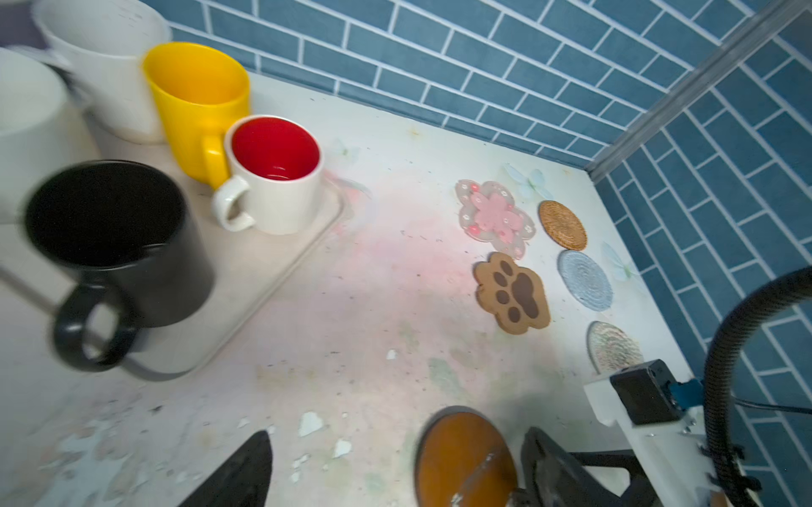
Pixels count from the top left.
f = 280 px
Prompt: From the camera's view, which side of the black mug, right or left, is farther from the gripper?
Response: Left

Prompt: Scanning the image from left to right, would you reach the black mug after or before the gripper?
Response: Before

